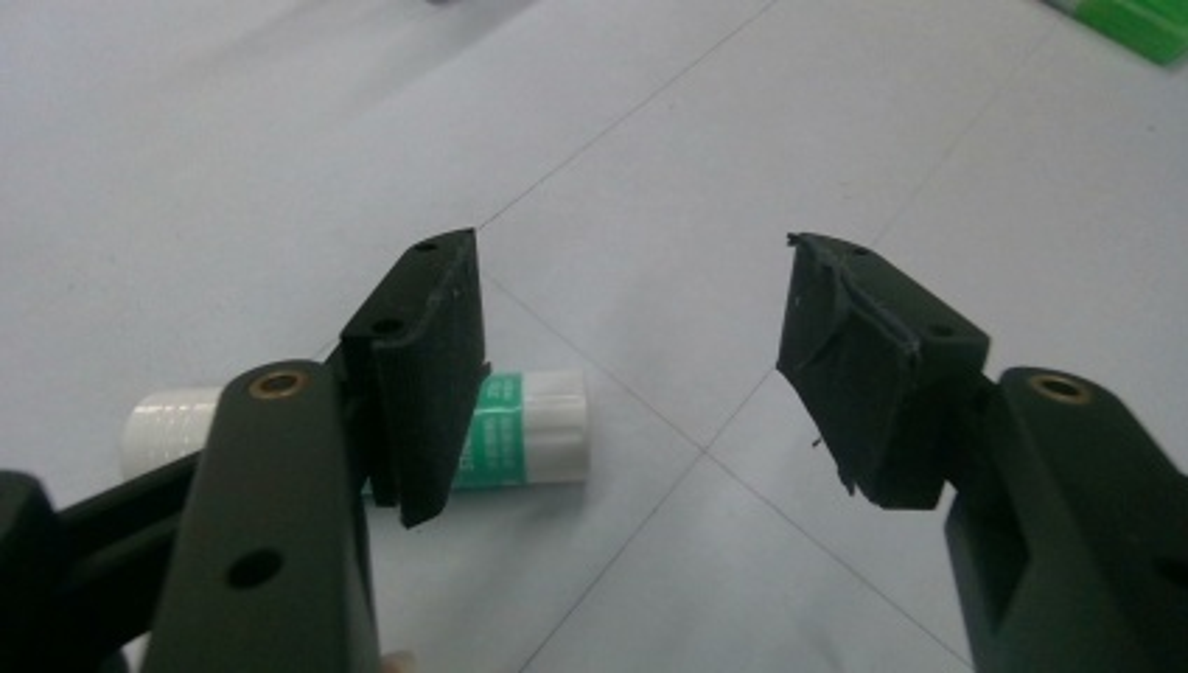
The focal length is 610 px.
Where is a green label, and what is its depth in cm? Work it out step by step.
Location: (491, 452)
Opposite edges: (490, 377), (490, 486)
Size in the image = 486 - 377 = 109 px
True size ≈ 2.4 cm
Depth = focal length × true size / size in the image = 610 × 2.4 / 109 = 13.4 cm
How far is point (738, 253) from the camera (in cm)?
18.2
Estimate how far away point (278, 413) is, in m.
0.071
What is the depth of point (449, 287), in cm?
9.5
